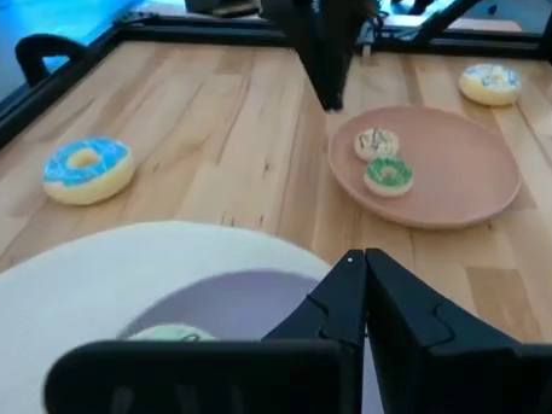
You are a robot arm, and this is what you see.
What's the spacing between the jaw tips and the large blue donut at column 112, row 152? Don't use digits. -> Thirty-six centimetres
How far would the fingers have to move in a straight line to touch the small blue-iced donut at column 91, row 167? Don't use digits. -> Thirty-six centimetres
